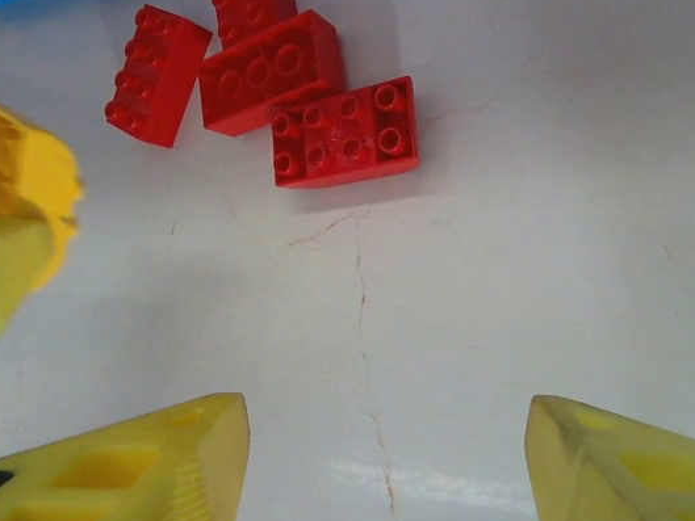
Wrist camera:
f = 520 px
> Trading the positions of the red two-by-four brick at pixel x=285, y=67 and the red lego at pixel x=166, y=50, which of them, the red two-by-four brick at pixel x=285, y=67 or the red lego at pixel x=166, y=50, moves to the left?
The red two-by-four brick
> If this photo were cropped to just its left half, would most of the red lego at pixel x=166, y=50 survive the crop?
Yes
